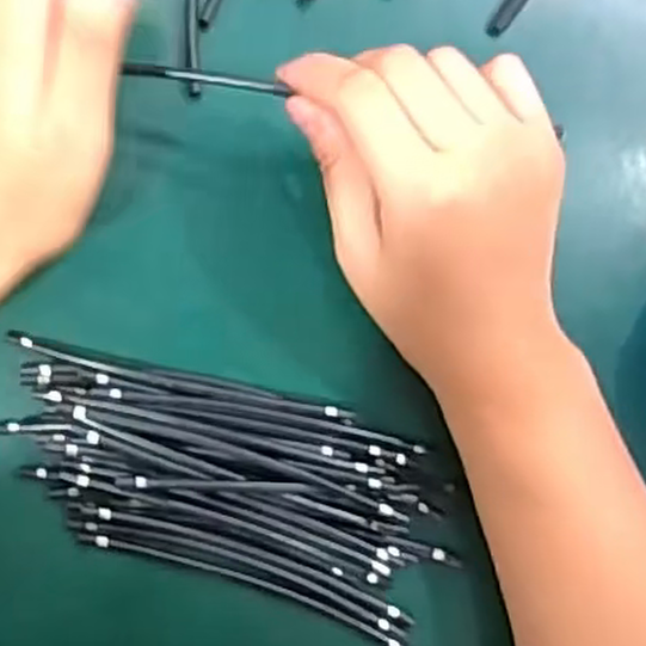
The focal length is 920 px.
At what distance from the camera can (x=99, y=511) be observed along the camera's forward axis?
0.352 metres

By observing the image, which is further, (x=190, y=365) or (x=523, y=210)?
(x=190, y=365)

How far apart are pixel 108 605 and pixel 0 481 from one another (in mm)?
66

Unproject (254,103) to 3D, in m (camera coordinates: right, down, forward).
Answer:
(-0.029, -0.091, 0.382)

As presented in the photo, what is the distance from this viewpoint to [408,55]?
1.058 feet

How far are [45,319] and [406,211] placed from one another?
14.9 centimetres

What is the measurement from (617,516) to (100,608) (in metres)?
0.199

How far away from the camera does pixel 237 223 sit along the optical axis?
380mm

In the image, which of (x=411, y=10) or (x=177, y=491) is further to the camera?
(x=411, y=10)

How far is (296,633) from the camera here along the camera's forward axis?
1.243ft

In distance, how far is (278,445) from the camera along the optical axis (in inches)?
14.21

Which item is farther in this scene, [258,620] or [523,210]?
[258,620]

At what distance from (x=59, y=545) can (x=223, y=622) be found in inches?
2.93

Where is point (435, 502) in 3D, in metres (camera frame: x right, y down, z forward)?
(0.045, 0.074, 0.393)

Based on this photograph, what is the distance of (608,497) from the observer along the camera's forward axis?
35.8cm

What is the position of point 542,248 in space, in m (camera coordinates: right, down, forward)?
(0.079, -0.027, 0.354)

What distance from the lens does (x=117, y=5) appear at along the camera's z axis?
0.896 ft

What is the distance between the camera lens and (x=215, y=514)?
364 millimetres

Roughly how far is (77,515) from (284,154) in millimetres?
169

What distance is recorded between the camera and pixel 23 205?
28.9 cm

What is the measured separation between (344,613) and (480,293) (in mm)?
144
